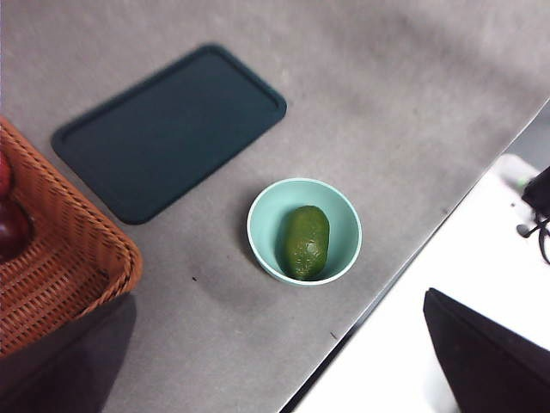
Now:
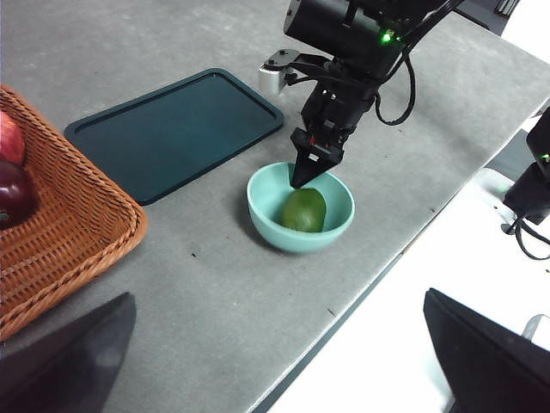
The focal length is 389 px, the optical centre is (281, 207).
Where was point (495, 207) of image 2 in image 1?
[513, 205]
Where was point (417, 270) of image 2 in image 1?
[423, 283]
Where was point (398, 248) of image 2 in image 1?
[405, 258]
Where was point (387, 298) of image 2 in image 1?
[390, 317]
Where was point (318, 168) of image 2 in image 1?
moved
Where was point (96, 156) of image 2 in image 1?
[87, 167]
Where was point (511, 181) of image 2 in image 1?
[533, 171]
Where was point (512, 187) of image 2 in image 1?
[533, 179]
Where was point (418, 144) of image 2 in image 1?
[434, 128]
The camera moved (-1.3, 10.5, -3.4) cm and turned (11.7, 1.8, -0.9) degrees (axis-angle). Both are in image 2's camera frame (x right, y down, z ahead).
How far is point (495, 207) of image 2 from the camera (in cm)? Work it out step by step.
Match in image 1: (513, 205)
Lens distortion: small
Corrected for the turn = (513, 205) rotated by (-11.7, -1.8, 0.9) degrees = (501, 288)
Parallax in y = 288 - 207 = 81 px
Pixels from centre = 288 - 207 = 81 px
Depth = (focal length × move down - pixels from centre × move ahead) / parallax = (389 × 10.5 - 81 × (-3.4)) / 81 = (4084.5 - (-275.4)) / 81 = 4359.9 / 81 = 53.8 cm
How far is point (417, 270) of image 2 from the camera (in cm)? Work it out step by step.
Match in image 1: (423, 283)
Lens distortion: small
Corrected for the turn = (423, 283) rotated by (-11.7, -1.8, 0.9) degrees = (416, 371)
Parallax in y = 371 - 270 = 101 px
Pixels from centre = 371 - 207 = 164 px
Depth = (focal length × move down - pixels from centre × move ahead) / parallax = (389 × 10.5 - 164 × (-3.4)) / 101 = (4084.5 - (-557.6)) / 101 = 4642.1 / 101 = 46.0 cm
